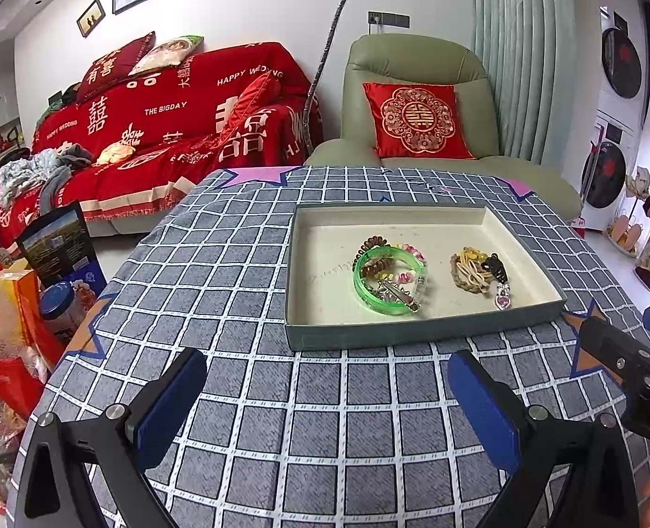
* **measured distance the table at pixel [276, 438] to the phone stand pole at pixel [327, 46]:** 972mm
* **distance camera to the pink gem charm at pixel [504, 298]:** 262mm
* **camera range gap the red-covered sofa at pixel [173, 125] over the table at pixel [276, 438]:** 1194mm
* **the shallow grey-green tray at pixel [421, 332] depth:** 225mm
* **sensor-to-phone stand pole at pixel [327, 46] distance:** 718mm
